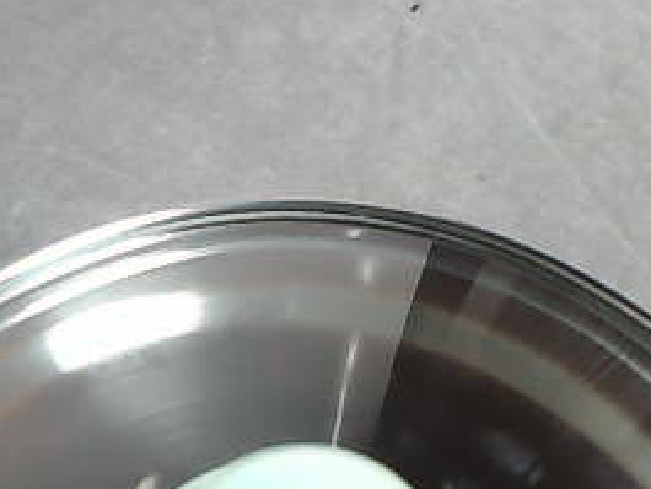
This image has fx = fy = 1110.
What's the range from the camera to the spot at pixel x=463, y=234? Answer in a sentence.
As far as I can tell, the spot at pixel x=463, y=234 is 19.4 cm from the camera.
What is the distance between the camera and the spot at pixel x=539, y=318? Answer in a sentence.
The camera sees the spot at pixel x=539, y=318 at a depth of 18.9 cm.
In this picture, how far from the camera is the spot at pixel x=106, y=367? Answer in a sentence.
As far as I can tell, the spot at pixel x=106, y=367 is 18.8 cm from the camera.
